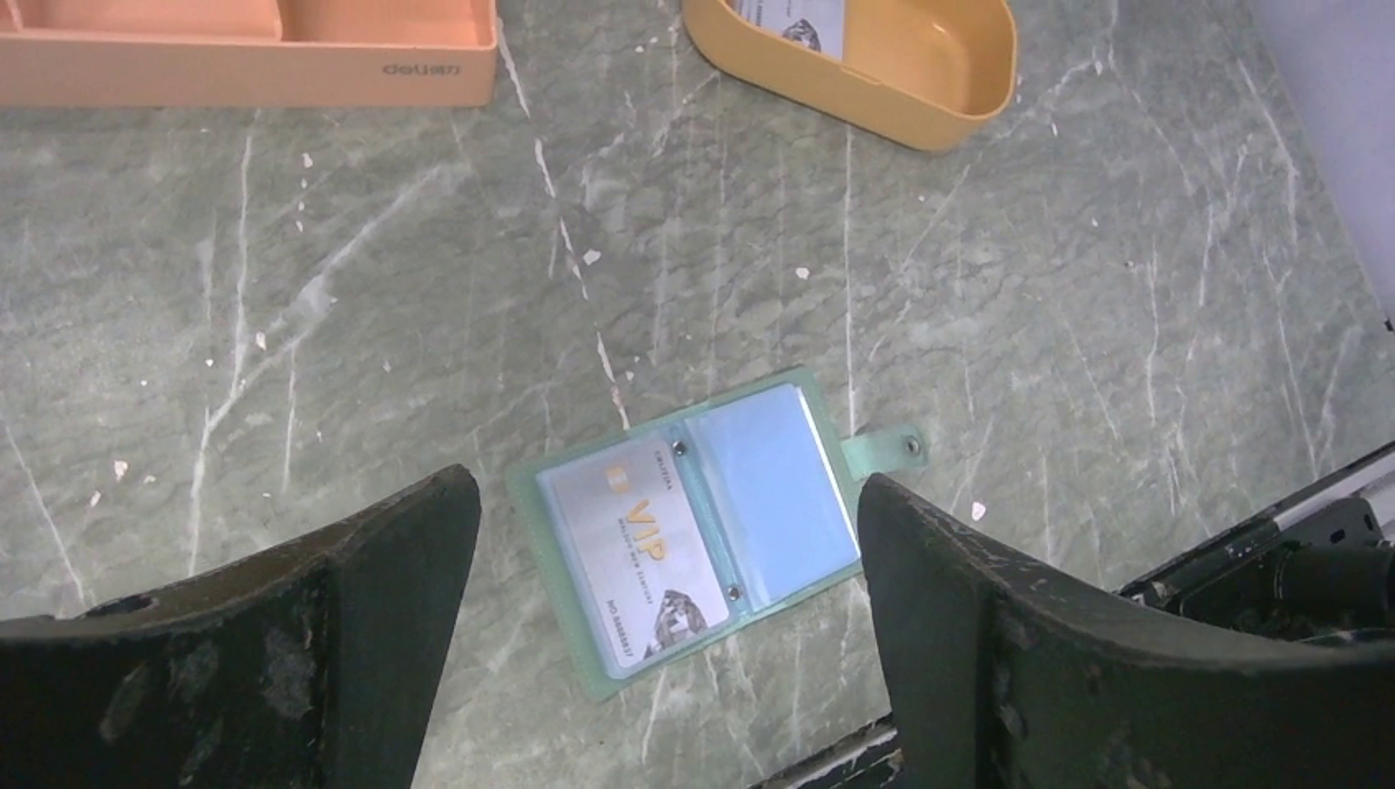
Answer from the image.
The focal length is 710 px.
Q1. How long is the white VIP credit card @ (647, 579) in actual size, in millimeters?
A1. The maximum extent of the white VIP credit card @ (647, 579) is roughly 89 millimeters.

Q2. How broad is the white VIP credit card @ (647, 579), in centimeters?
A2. Width-wise, the white VIP credit card @ (647, 579) comes in at 5.6 centimeters.

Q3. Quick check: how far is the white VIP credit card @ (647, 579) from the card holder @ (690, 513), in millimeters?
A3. Between the white VIP credit card @ (647, 579) and the card holder @ (690, 513), the distance is 35 millimeters.

